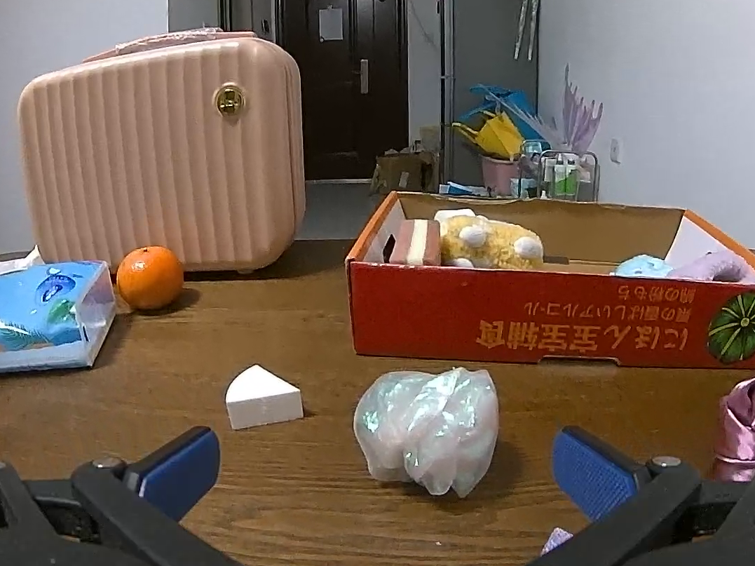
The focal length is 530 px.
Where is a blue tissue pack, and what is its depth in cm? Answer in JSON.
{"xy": [30, 318], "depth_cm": 33.0}
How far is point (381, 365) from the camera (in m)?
0.364
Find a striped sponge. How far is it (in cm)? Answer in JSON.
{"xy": [416, 242], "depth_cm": 38.2}
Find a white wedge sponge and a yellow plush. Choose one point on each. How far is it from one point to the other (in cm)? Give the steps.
White wedge sponge: pixel (263, 398), depth ≈ 29.5 cm
Yellow plush: pixel (489, 240), depth ≈ 44.6 cm
Difference across the image ≈ 19.3 cm
Depth difference = 44.6 - 29.5 = 15.1 cm
Total distance = sqrt(difference across the image^2 + depth difference^2) = sqrt(19.3^2 + 15.1^2) = 24.5 cm
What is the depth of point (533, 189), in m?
2.164
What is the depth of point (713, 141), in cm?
111.2
